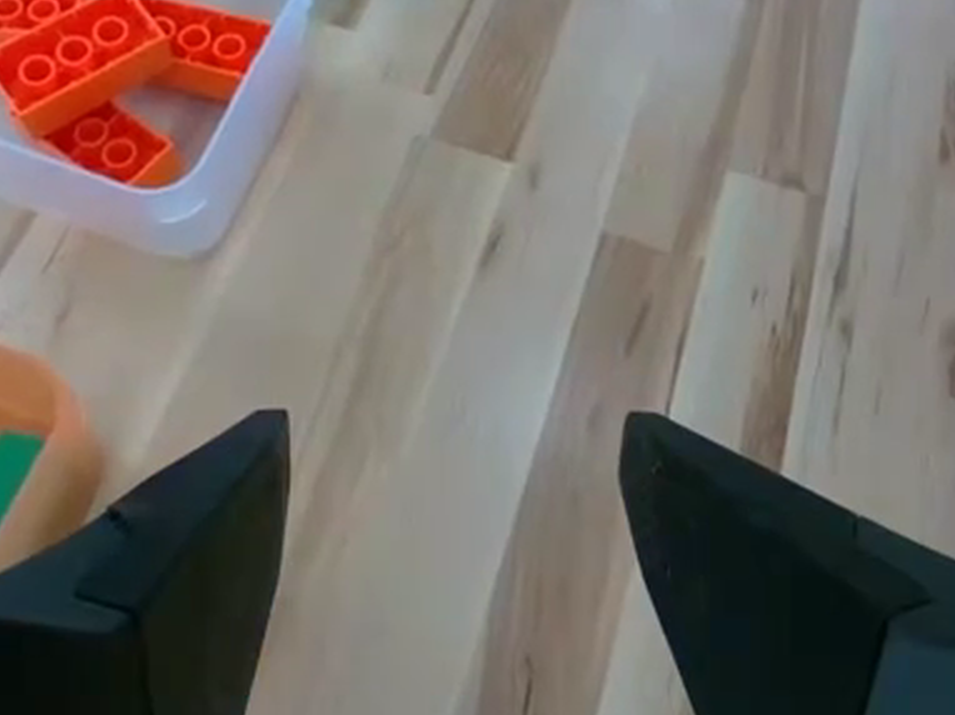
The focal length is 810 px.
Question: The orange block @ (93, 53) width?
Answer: 3.9 cm

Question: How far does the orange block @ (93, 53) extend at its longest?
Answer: 6.5 cm

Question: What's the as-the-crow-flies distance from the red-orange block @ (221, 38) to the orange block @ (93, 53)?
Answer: 5.1 cm

